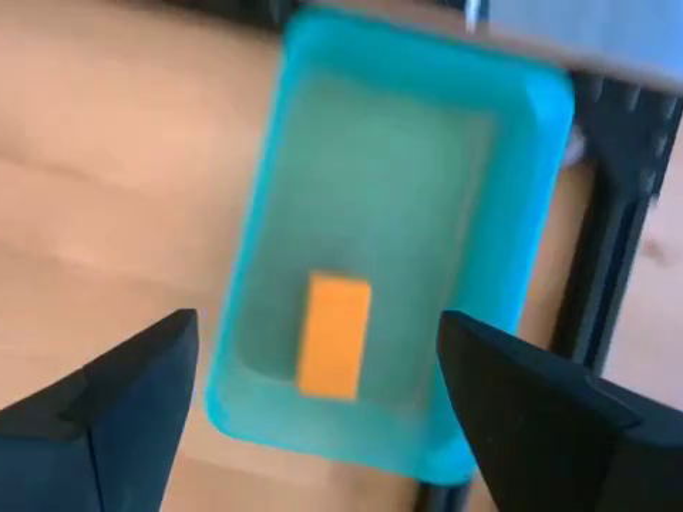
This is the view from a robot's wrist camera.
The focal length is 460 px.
Tell me the width of the teal tray in the real world. Measure in cm.

14.8cm

What would a ruler say the teal tray is, lengthwise? Measure in cm.

23.4cm

Depth to the teal tray, please. Measure in cm.

26.4cm

